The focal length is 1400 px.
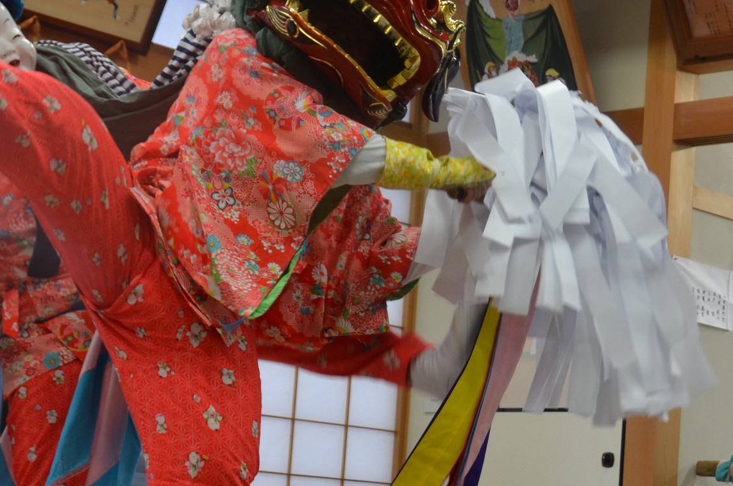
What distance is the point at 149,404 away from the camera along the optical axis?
2.13 metres

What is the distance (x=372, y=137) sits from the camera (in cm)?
218

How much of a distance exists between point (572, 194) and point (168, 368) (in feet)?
2.28

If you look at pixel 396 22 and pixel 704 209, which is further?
pixel 704 209

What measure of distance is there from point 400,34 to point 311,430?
3564 millimetres

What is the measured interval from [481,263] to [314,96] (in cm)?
38

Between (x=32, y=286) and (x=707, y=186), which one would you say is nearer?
(x=32, y=286)

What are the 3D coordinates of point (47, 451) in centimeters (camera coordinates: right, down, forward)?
(-58, 38, 256)

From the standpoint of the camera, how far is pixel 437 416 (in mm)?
2351

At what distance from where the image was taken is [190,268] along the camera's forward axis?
2.14 meters

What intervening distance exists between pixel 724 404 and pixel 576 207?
3.60m

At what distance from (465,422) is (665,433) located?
3.02m

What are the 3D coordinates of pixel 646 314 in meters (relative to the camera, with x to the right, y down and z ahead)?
(0.45, 0.12, 2.24)

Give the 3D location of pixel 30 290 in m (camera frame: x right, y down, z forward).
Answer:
(-0.62, 0.09, 2.65)

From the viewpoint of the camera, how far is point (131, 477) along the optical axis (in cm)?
239

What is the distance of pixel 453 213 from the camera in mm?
2400

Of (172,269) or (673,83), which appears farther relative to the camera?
(673,83)

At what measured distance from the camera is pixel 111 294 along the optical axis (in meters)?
2.17

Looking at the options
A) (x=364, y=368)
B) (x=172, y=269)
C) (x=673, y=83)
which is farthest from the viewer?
(x=673, y=83)

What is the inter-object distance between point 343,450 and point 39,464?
3.31 metres

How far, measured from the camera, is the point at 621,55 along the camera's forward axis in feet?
18.3

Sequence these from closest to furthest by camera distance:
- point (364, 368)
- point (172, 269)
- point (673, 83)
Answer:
point (172, 269), point (364, 368), point (673, 83)

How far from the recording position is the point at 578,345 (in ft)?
7.41
